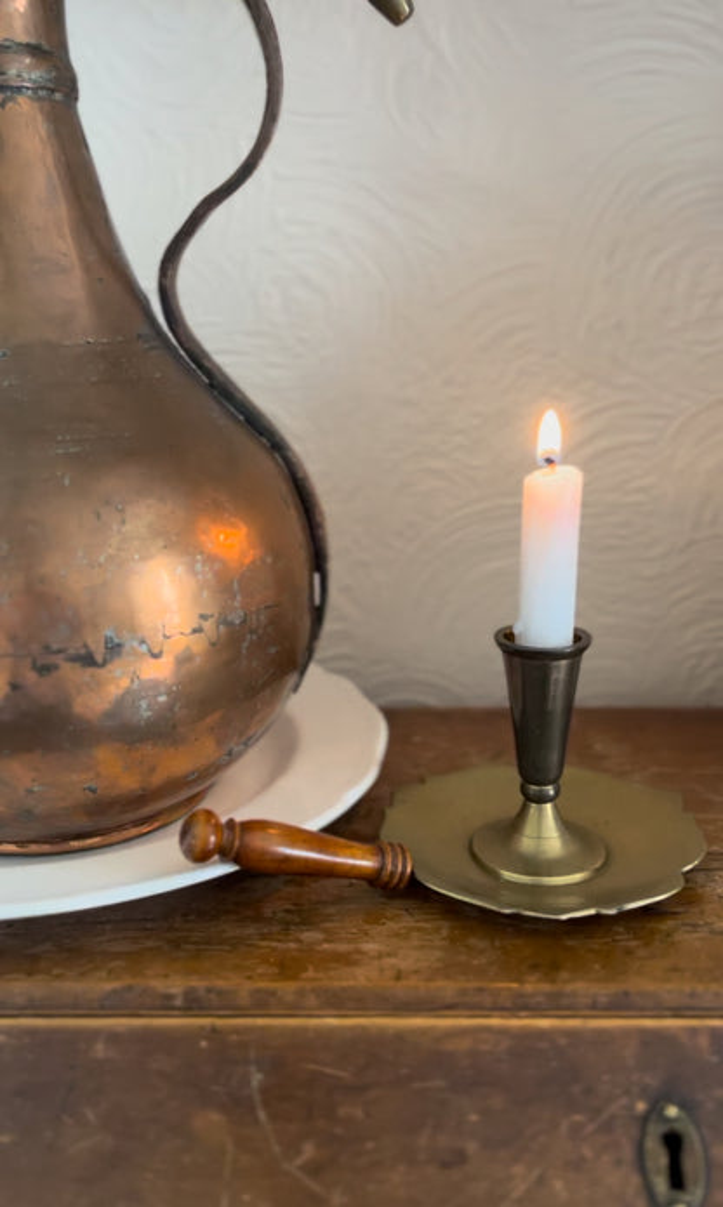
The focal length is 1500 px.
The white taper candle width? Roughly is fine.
Roughly 21 mm
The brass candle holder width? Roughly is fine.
Roughly 113 mm
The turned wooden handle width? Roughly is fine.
Roughly 18 mm
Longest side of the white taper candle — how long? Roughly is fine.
Roughly 88 mm
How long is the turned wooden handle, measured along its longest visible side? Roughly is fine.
Roughly 84 mm
